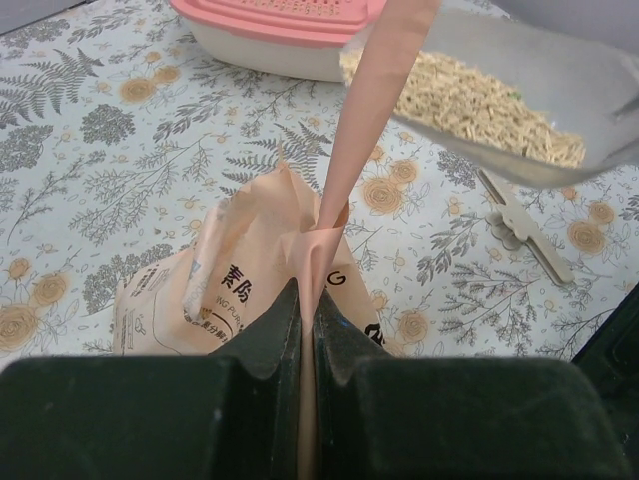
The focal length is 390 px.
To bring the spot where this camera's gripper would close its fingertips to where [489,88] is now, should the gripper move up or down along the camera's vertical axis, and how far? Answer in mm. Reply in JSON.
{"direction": "up", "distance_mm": 81}

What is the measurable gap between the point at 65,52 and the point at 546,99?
0.549 metres

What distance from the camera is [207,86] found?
18.55 inches

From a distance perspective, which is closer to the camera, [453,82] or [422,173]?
[453,82]

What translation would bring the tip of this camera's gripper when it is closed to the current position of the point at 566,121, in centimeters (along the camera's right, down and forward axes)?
(10.4, -6.7, 0.6)

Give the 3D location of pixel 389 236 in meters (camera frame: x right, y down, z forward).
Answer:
(0.079, -0.007, 0.397)

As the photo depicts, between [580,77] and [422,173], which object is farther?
[422,173]

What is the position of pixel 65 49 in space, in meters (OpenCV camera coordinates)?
(-0.309, -0.243, 0.486)

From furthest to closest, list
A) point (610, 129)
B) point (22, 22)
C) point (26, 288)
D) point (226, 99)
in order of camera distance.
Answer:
point (22, 22) → point (226, 99) → point (26, 288) → point (610, 129)

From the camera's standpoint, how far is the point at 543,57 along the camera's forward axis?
0.506ft

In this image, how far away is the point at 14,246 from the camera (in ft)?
1.212

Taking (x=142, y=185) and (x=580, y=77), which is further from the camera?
(x=142, y=185)

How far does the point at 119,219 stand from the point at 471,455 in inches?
16.33

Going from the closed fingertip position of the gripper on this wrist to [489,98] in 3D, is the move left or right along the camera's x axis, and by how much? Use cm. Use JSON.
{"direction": "right", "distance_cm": 7.3}

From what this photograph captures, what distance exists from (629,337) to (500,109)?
1.092 feet

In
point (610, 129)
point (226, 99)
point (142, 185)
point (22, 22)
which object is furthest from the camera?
point (22, 22)

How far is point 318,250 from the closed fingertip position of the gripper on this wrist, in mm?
36

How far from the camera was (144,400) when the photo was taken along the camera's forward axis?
0.101 ft

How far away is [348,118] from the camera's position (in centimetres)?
11.1

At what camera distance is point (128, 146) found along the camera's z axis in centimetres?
42.6

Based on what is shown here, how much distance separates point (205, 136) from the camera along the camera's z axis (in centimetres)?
43.8

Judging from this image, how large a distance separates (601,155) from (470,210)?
10.93 inches

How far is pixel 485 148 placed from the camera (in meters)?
0.148

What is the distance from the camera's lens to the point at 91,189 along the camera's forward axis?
0.401 meters

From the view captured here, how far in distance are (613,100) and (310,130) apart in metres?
0.335

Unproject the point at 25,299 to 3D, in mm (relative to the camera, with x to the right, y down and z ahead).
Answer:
(-258, 50, 348)
